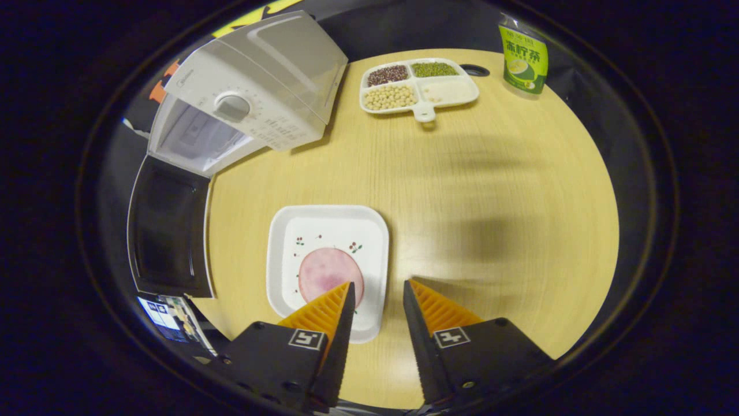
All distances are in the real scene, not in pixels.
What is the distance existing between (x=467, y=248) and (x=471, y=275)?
29 mm

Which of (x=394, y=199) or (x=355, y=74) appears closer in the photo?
(x=394, y=199)

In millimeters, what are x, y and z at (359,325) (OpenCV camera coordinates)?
(-12, 134, 159)

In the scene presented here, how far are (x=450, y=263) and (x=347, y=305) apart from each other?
96 mm

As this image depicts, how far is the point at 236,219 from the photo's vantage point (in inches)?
11.07

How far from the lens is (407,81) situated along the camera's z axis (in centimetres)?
19.6

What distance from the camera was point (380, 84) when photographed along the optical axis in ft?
0.710

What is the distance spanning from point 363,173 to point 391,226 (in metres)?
0.074

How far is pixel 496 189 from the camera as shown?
146 millimetres

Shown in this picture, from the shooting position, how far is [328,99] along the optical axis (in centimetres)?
22.1

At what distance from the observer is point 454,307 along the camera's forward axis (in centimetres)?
9.5

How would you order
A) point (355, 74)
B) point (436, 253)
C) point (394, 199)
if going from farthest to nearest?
point (355, 74), point (394, 199), point (436, 253)

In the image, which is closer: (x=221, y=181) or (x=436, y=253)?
(x=436, y=253)

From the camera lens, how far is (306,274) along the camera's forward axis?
0.188 metres

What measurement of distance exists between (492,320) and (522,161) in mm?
175

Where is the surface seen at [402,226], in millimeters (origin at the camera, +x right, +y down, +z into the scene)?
(29, 15, 172)

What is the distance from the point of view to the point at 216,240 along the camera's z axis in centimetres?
31.1

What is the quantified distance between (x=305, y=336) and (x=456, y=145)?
21.7 centimetres

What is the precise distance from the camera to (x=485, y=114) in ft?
0.532

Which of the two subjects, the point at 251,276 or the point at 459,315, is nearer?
the point at 459,315

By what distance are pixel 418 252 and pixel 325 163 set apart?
16.4cm

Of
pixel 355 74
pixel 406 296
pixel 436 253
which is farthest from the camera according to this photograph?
pixel 355 74

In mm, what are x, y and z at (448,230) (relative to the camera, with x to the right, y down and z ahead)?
(70, 19, 156)
